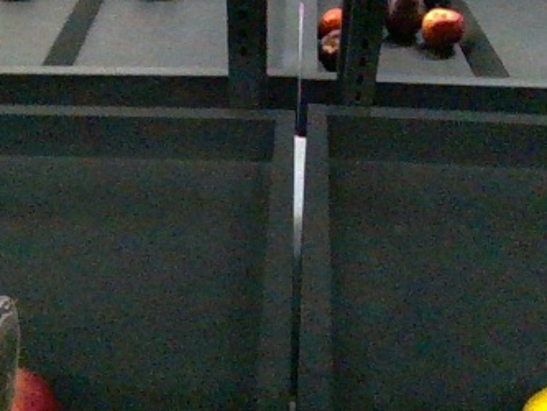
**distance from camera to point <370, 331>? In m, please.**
0.649

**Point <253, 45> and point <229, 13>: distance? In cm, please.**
5.1

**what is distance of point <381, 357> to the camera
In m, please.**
0.621

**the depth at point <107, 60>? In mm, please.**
1158

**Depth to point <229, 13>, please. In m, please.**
0.822

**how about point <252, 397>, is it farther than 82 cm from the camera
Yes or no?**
No.

